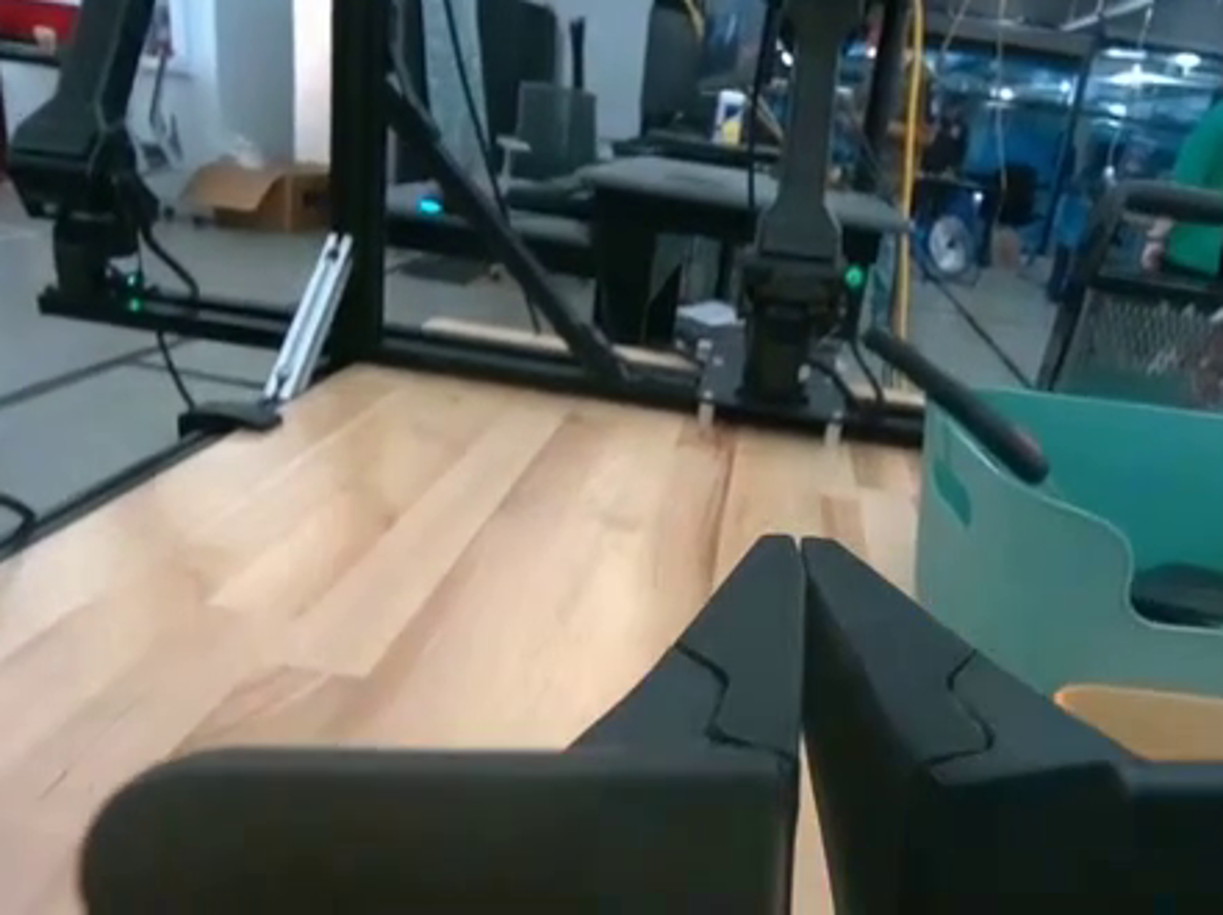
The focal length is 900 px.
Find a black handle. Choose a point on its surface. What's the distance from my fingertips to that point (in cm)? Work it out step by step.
Where the fingertips would meet: at (812, 575), depth ≈ 10.9 cm
Black handle: at (949, 392), depth ≈ 47.0 cm
Forward = object depth − fingertip depth = 47.0 − 10.9 = 36.1 cm
Right of the fingertips ≈ 10.7 cm
Down from the fingertips ≈ -3.4 cm
Total distance = √(forward² + right² + down²) = √(36.1² + 10.7² + (-3.4)²) = 37.8 cm
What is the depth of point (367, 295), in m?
0.76
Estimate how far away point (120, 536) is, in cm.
46.2
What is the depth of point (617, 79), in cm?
567.5
